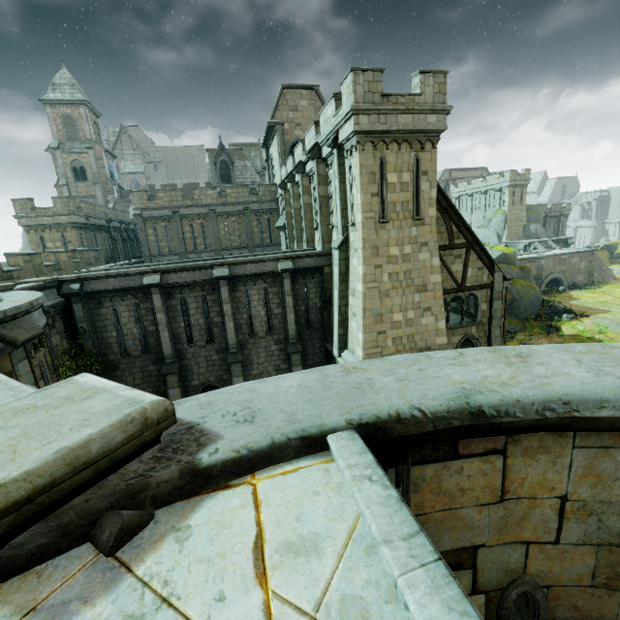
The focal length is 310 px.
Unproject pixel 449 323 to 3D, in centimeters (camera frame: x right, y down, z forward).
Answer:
(874, 82, 1936)

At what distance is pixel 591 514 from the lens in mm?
2193

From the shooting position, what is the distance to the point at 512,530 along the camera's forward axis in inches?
89.8

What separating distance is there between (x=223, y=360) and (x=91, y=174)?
44.5 metres

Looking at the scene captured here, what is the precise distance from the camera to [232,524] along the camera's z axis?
134 cm

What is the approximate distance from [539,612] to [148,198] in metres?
36.1

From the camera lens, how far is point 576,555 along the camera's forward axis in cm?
229

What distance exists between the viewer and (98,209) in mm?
31172

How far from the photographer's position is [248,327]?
55.6ft

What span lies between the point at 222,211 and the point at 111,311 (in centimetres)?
1728

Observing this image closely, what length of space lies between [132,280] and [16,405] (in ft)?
49.1

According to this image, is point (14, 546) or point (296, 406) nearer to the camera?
point (14, 546)

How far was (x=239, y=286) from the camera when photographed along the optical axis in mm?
16375

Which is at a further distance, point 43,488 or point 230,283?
point 230,283

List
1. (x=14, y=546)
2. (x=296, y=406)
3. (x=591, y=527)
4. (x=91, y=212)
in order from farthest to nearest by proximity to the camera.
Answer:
(x=91, y=212) > (x=591, y=527) > (x=296, y=406) > (x=14, y=546)

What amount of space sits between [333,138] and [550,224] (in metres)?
60.2

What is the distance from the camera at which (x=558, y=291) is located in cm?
3966

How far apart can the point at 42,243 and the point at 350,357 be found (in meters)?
28.0

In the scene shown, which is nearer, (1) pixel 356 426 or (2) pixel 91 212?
(1) pixel 356 426

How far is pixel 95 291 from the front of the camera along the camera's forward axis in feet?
47.8

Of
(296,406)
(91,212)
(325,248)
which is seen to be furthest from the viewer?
(91,212)

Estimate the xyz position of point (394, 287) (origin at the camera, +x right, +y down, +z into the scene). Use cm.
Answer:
(371, -100, 1357)

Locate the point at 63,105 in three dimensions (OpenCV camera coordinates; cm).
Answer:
(-3402, -2828, 4278)
